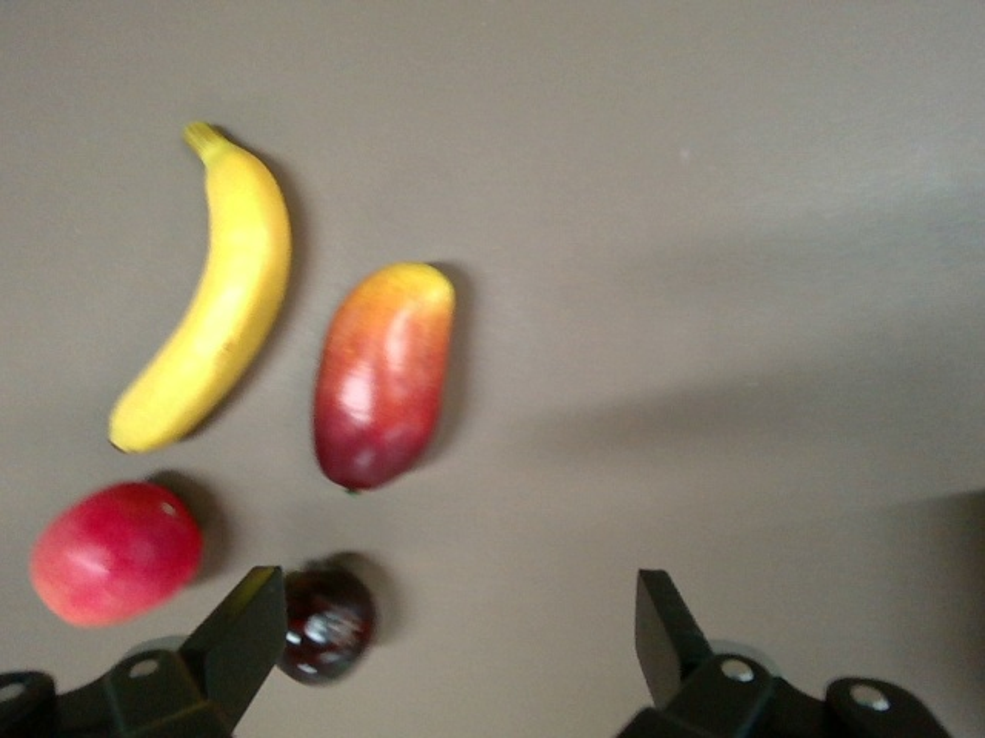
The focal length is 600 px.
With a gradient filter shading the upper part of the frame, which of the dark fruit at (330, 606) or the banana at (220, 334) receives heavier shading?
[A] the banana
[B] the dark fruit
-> A
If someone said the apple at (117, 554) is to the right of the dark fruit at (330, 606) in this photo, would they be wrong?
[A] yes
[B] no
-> A
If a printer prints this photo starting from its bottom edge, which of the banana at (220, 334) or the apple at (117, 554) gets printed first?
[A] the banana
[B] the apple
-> B
